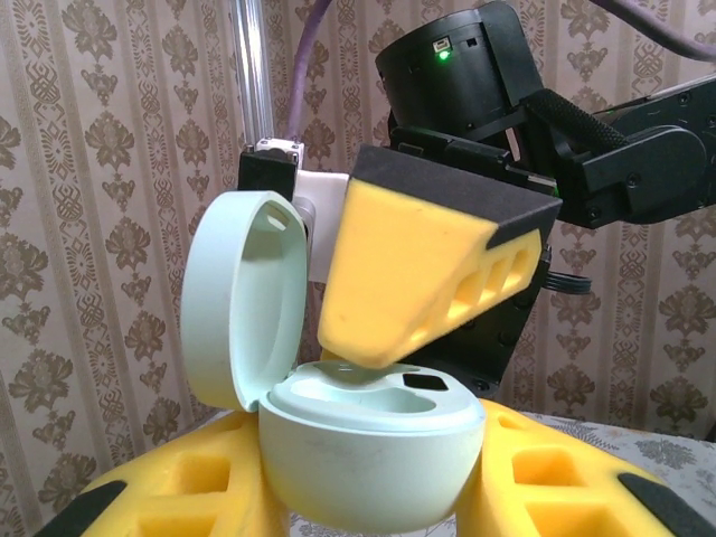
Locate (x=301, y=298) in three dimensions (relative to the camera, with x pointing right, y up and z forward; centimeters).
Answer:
(-1.5, -0.7, 10.9)

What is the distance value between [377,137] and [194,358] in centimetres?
70.5

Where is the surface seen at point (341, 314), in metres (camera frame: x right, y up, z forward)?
(-0.004, -0.009, 0.084)

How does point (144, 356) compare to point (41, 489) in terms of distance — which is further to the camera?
point (144, 356)

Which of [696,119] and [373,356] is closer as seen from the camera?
[373,356]

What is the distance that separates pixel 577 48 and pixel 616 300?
0.354 meters

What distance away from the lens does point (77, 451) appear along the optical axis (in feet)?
1.772

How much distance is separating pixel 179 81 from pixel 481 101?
60.5 centimetres

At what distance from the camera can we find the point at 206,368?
0.063m

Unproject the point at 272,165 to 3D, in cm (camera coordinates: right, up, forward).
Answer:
(-3.4, 4.0, 16.6)

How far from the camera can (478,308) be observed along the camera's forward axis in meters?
0.096

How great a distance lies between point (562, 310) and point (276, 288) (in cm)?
64.6

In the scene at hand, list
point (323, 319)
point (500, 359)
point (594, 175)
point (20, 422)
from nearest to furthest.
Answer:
point (323, 319), point (500, 359), point (594, 175), point (20, 422)

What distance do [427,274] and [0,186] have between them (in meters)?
0.554

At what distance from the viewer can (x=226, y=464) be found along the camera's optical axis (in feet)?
0.226

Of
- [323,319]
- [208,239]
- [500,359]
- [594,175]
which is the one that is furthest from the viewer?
[594,175]

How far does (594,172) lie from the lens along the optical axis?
0.625ft

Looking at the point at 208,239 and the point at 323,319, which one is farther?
the point at 323,319

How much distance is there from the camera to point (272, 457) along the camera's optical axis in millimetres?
67

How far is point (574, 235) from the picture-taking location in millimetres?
629

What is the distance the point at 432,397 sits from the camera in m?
0.073

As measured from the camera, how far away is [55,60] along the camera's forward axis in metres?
0.501

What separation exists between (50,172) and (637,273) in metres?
0.765
